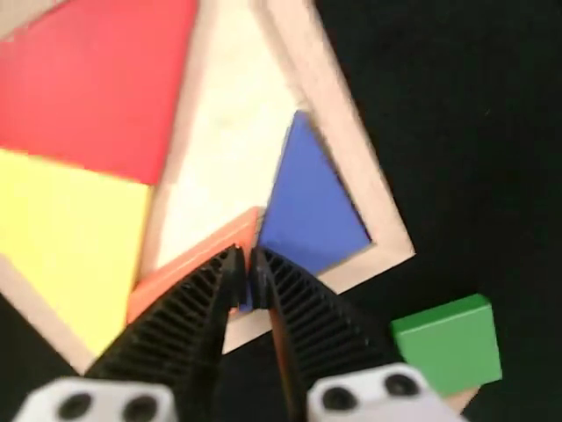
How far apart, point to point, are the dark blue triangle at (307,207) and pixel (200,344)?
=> About 0.057 metres.
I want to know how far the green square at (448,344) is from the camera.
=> About 0.146 metres.
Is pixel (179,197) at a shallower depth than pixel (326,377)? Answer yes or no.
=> No.
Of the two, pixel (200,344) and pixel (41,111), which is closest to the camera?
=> Pixel (200,344).
